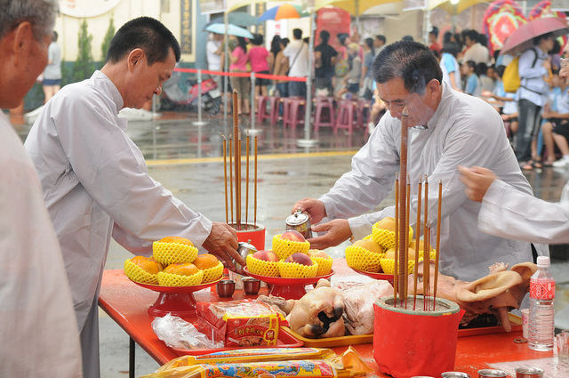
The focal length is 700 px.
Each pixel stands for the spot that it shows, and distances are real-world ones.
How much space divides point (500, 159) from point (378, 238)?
652 mm

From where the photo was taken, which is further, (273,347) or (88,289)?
(88,289)

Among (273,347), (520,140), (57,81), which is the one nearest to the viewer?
(273,347)

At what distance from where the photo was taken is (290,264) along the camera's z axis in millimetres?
2049

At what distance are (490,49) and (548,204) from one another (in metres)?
11.3

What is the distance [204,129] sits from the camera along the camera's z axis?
1345 centimetres

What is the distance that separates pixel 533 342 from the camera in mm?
1727

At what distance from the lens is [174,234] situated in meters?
2.22

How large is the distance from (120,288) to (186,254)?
1.42 feet

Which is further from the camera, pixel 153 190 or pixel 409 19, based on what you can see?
pixel 409 19

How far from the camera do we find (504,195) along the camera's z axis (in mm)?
1836

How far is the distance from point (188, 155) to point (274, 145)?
6.15 feet

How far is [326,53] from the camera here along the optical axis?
42.4 ft

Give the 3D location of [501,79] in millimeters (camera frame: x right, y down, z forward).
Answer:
(3280, -1650, 10547)

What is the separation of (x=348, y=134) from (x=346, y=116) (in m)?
0.38

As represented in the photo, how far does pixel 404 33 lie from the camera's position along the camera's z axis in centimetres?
1327

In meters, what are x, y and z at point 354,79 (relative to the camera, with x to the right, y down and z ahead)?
(1.32, -2.07, 13.24)

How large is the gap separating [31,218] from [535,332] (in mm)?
1254

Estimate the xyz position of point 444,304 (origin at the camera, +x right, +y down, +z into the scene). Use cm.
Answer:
(35, 26, 154)

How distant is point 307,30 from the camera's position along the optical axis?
18453 millimetres

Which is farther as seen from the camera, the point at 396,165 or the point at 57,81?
the point at 57,81

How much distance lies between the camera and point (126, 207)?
7.09 ft

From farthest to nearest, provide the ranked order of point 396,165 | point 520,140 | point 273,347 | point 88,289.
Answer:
1. point 520,140
2. point 396,165
3. point 88,289
4. point 273,347
